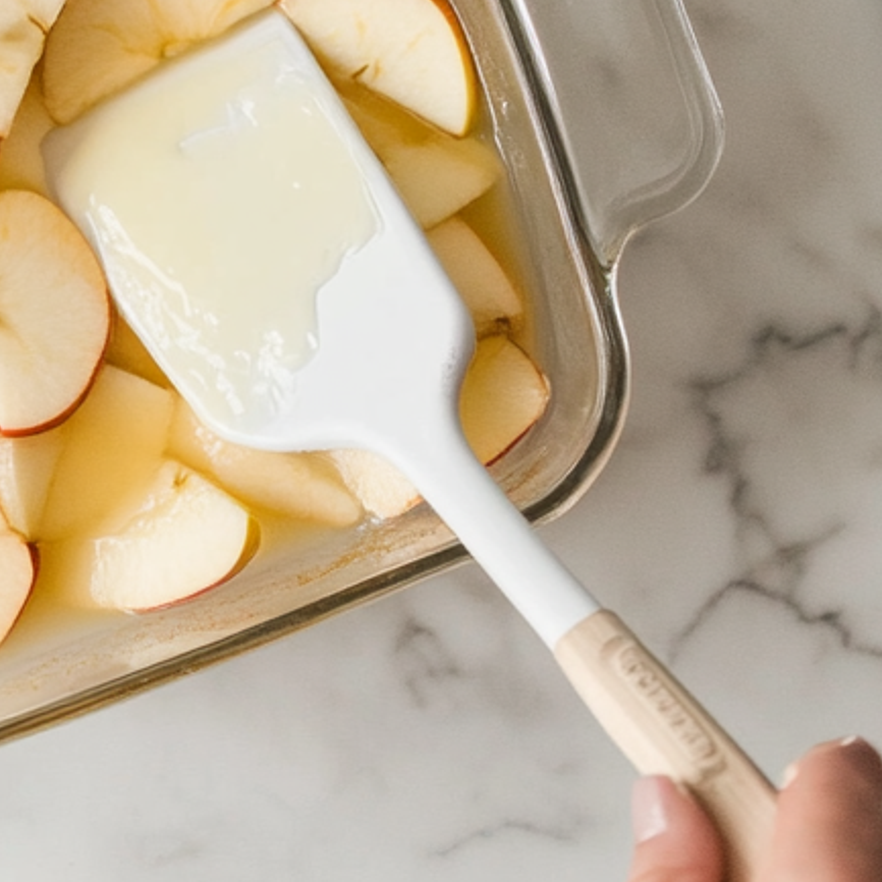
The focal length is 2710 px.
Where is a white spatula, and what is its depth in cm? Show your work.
Position in the image: (349, 347)
Endpoints: (137, 84), (760, 848)
Size in the image = sqrt((760 - 137)**2 + (848 - 84)**2) = 986 px
Actual size ~ 21.7 cm
Depth = focal length * actual size / size in the image = 2710 * 21.7 / 986 = 59.6 cm
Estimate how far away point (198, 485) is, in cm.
61.3
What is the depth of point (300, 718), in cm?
65.2
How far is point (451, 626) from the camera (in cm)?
65.4
